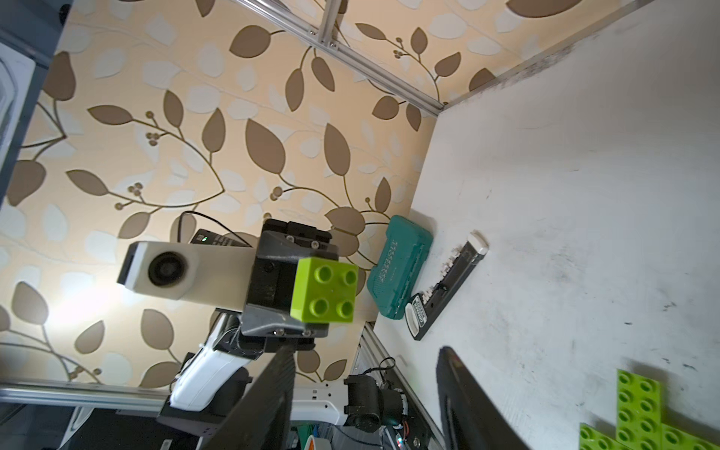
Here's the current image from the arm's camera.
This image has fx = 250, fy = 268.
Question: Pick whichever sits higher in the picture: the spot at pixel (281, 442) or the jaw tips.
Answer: The jaw tips are higher in the picture.

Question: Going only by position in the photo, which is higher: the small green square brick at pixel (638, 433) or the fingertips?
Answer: The fingertips are higher in the photo.

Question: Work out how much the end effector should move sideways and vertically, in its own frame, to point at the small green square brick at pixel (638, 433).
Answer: You'd move 25.4 cm right and 18.5 cm down.

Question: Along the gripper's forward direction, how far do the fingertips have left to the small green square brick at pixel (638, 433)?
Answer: Something like 6.7 cm.

